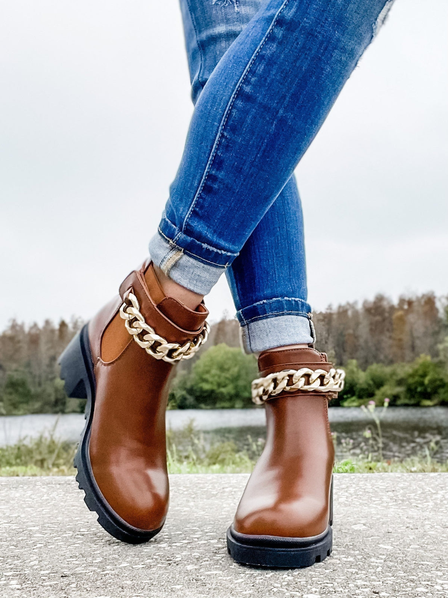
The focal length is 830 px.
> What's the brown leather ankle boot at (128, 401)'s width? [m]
0.099 m
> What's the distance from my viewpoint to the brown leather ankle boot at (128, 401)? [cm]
83.3 cm
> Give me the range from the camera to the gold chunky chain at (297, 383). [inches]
32.1 in
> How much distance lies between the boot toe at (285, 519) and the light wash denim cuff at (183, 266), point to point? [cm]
25.0 cm
